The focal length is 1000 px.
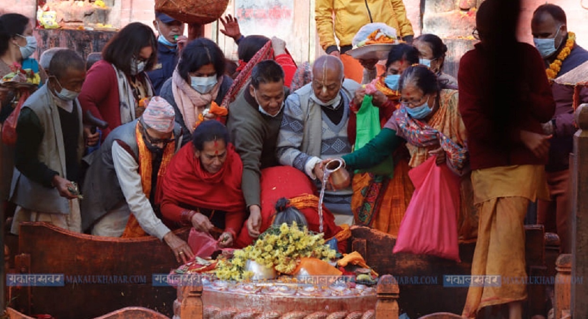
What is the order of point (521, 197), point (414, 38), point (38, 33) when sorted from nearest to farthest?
point (521, 197)
point (414, 38)
point (38, 33)

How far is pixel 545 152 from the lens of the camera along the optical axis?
5922mm

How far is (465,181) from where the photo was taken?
6.37m

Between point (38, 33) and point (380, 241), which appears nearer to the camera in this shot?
point (380, 241)

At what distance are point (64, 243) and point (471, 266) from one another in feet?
8.53

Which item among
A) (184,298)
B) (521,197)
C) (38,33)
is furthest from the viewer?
(38,33)

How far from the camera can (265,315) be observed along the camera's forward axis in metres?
5.23

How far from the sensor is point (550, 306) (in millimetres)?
6352

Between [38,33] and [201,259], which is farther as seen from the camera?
[38,33]

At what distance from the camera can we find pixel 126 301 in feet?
21.4

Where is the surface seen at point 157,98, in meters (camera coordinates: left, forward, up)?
(0.88, 6.44, 0.40)

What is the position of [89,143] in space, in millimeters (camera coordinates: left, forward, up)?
(1405, 6852, 107)

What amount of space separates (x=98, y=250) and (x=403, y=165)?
2079 millimetres

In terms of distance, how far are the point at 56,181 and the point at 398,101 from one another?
7.85 ft

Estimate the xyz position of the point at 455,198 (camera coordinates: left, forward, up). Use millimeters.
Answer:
(-1022, 6324, -246)

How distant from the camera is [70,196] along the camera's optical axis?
632 cm

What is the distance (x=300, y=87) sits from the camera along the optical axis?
726 centimetres

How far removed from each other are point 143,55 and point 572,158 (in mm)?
3069

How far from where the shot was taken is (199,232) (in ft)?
20.5

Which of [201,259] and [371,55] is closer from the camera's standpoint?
[201,259]

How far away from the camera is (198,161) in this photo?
6352 millimetres

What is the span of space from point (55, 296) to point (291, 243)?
172 centimetres

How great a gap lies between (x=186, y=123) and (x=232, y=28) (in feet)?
4.67
